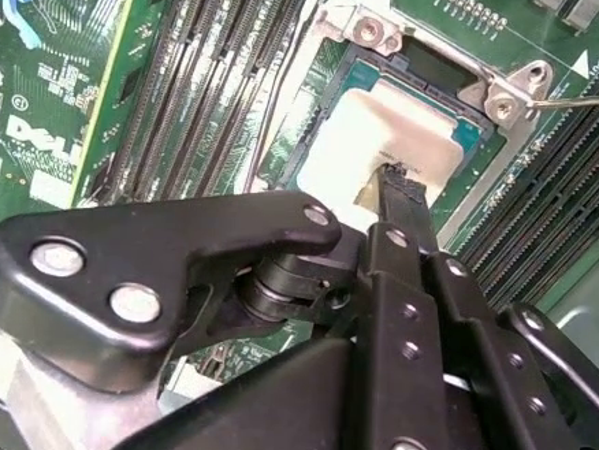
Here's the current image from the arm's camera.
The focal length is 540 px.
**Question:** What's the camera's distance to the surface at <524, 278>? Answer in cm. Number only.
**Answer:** 19.4

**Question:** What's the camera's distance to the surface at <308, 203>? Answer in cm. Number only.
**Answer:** 12.1

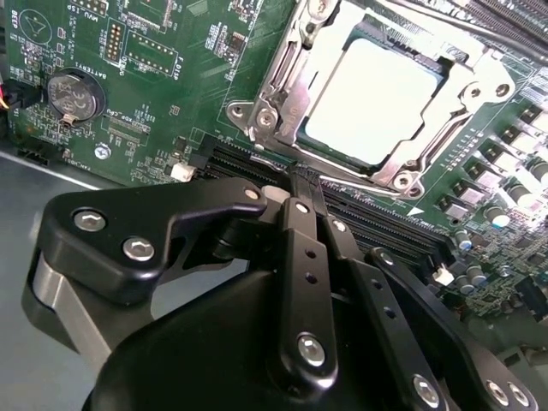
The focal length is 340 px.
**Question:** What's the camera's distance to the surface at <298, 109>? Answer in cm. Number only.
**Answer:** 13.8

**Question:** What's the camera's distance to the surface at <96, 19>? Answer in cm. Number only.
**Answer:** 13.0

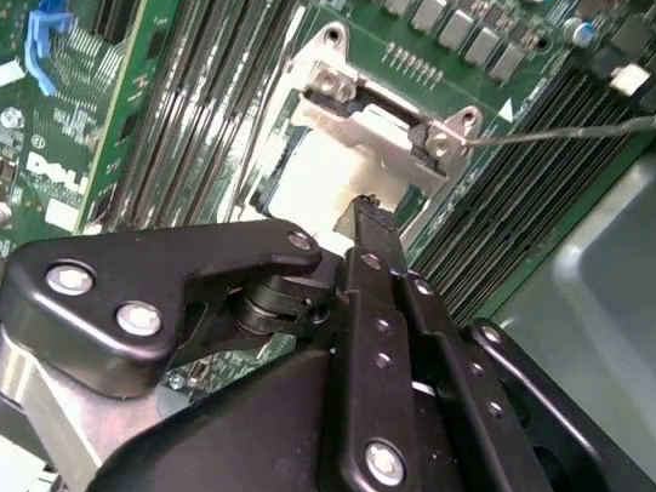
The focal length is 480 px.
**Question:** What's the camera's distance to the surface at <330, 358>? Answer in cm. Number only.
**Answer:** 8.9

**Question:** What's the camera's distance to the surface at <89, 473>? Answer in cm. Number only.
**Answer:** 6.3

